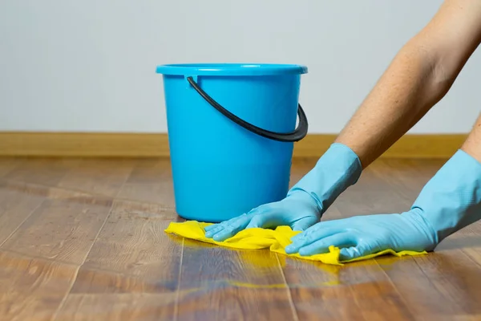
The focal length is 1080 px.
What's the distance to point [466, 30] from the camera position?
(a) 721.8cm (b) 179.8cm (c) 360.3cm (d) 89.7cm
(b)
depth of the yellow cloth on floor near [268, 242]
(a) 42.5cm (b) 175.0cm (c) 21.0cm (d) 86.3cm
(b)
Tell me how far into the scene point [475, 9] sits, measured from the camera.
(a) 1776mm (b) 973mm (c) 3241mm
(a)
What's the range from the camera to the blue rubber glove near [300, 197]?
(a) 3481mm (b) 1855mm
(b)
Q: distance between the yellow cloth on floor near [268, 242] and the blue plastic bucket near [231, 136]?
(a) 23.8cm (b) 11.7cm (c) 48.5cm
(a)
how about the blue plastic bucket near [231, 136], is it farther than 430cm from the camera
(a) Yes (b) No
(b)
